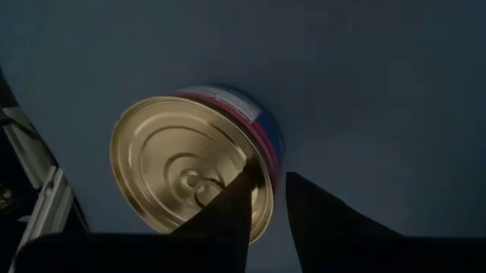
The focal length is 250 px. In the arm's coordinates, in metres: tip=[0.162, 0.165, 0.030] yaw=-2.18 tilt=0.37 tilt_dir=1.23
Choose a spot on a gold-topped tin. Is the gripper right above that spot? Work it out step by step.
Gold-topped tin: at (182, 164)
Going straight down, the gripper lands at: (268, 179)
Gap right in the image: about -0.041 m
Gap up in the image: about 0.002 m
Image right, in the arm's axes = (cos(yaw), sin(yaw)) = (cos(-2.18), sin(-2.18)) = (-0.572, -0.820)
Image up, in the arm's axes = (-sin(yaw), cos(yaw)) = (0.820, -0.572)
Move = gap right * image right + gap up * image up = -0.041 * (-0.572, -0.820) + 0.002 * (0.820, -0.572) = (0.025, 0.032) m
Goal = tip + move = (0.162, 0.165) + (0.025, 0.032) = (0.187, 0.197) m
Distance to move = sqrt(0.025^2 + 0.032^2) = 0.041 m
Lined up (within 0.02 m)? 0.041 >= 0.02, so no
